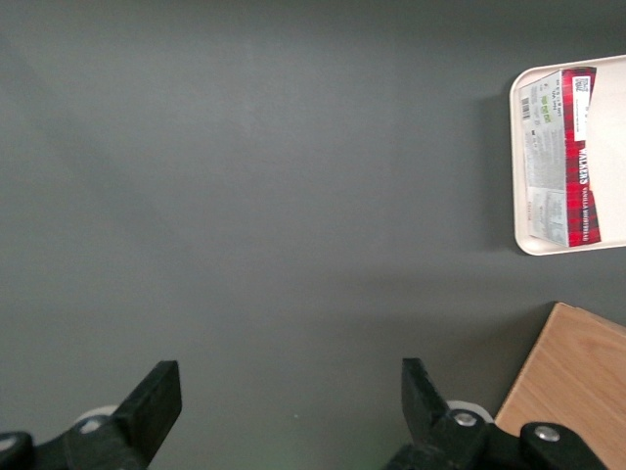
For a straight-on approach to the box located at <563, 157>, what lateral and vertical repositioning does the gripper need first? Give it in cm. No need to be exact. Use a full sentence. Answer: Centering the claw on the box located at <563, 157> means moving it 31 centimeters right and 10 centimeters up.
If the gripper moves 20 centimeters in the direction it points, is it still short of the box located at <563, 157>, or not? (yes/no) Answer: yes
